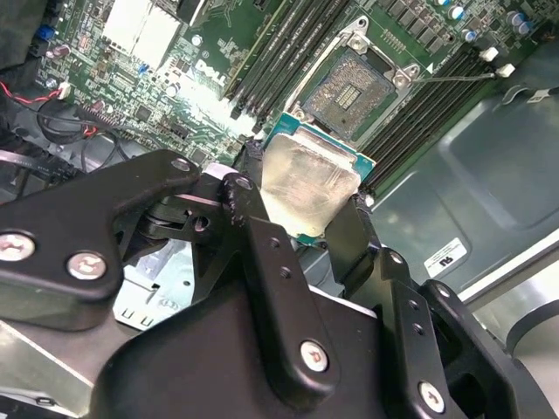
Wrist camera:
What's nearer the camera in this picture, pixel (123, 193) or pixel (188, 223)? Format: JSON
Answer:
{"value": "pixel (123, 193)"}
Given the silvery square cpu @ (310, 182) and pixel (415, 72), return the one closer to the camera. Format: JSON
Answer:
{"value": "silvery square cpu @ (310, 182)"}
